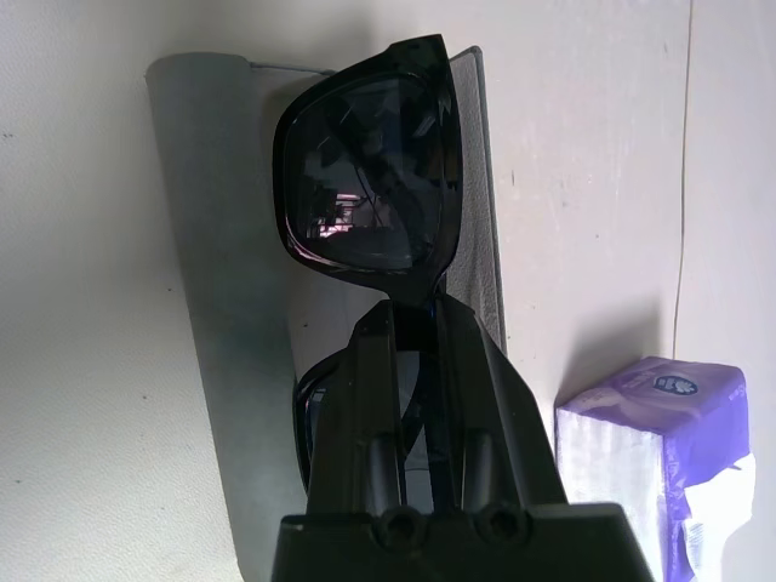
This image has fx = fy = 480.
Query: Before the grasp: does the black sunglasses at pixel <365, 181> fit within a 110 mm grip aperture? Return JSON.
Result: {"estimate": true}
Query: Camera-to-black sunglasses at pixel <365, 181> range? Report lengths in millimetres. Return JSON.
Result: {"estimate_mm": 120}
